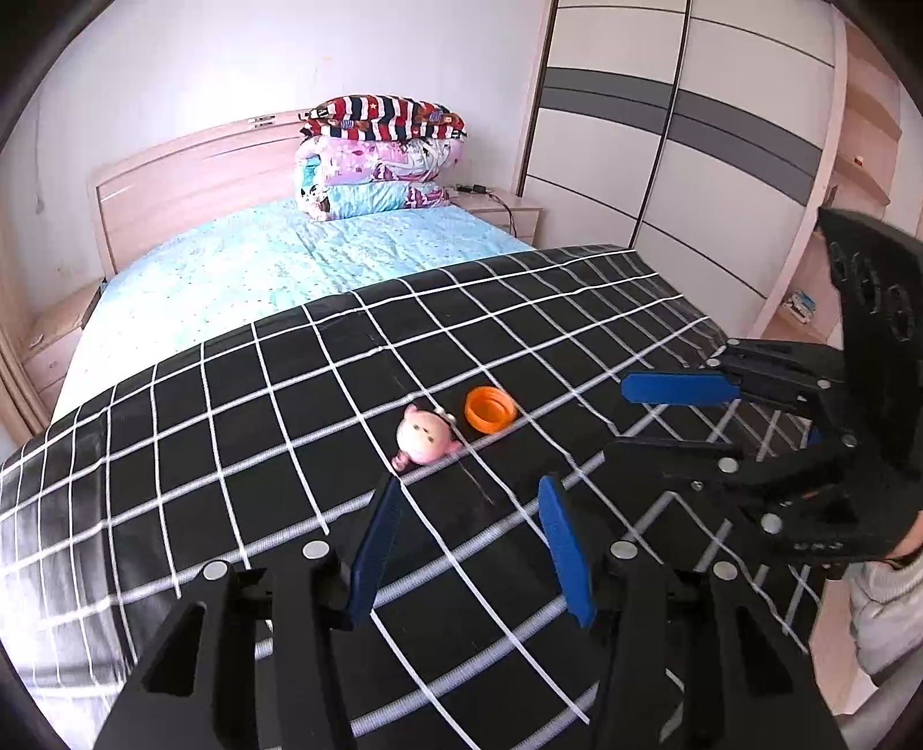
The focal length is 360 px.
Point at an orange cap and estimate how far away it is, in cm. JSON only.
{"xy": [490, 408], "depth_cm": 22.4}
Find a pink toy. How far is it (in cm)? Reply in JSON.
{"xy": [424, 435], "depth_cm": 18.6}
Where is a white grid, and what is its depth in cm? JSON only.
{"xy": [288, 415], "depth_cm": 20.5}
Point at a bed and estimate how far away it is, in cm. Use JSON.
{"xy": [271, 259], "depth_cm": 89.2}
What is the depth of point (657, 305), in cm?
38.8
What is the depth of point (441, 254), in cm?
102.7
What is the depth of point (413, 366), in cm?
25.2
